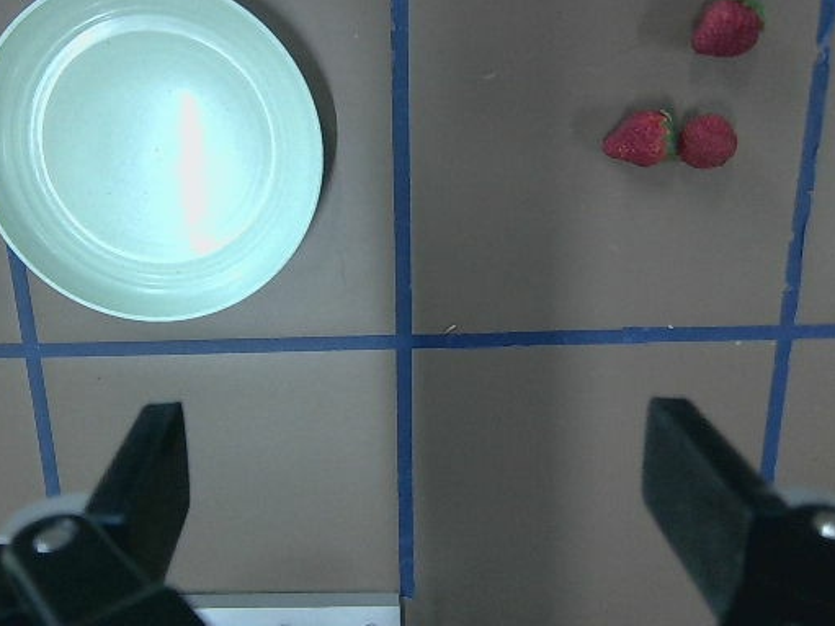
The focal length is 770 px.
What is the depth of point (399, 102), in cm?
44.4
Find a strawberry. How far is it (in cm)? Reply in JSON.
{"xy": [729, 28], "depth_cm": 40.3}
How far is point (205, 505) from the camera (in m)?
0.522
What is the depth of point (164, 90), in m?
0.440
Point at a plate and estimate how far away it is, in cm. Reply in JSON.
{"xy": [144, 131], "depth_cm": 44.7}
